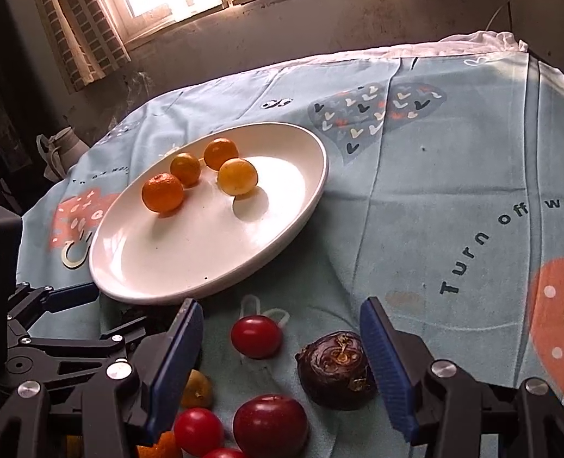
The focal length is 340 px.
**Can you tell how far the point at (63, 69) is from the camera (cm)?**
103.9 centimeters

**Please determine how far apart the point at (173, 363) and the red fruits near (270, 428) are. Give it in cm.**
8.7 centimeters

**Looking at this photo, what's the depth of the red fruits near (270, 428) (cm)?**
14.2 centimeters

**Verify: the point at (401, 18) has smaller depth from the camera than the point at (205, 36).**
yes

**How far does the point at (236, 121) lie from the point of view of this shot (cm)?**
49.2 centimeters

**Compute the norm of the vector from the point at (239, 138) to the point at (401, 18). Give it in cm.**
85.9 centimeters

**The point at (239, 138) or the point at (173, 363), farther from camera?**
the point at (239, 138)

**Compute the depth of the point at (112, 396) in camera coordinates. Give it in cm.**
6.3 centimeters

